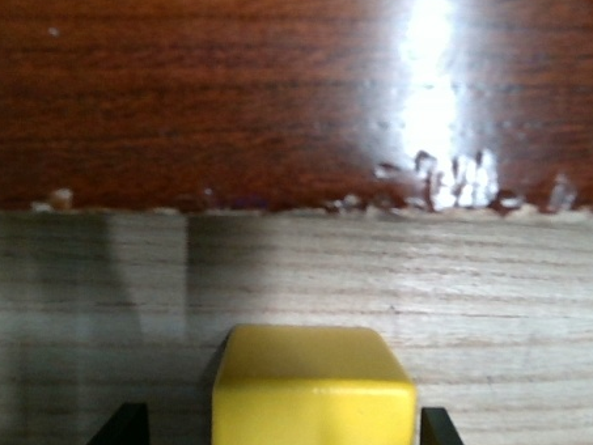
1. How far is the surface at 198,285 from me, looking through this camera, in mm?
165 mm
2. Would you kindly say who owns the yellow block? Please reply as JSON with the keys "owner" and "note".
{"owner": null, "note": "The photo can't show who owns it."}
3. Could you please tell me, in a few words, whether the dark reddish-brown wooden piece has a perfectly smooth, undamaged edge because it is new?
Its edge is actually chipped.
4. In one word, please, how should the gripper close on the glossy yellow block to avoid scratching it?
Gently
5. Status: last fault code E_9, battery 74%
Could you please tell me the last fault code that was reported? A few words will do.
Fault code E_9
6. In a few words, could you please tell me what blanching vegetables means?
Briefly boiling, then chilling them
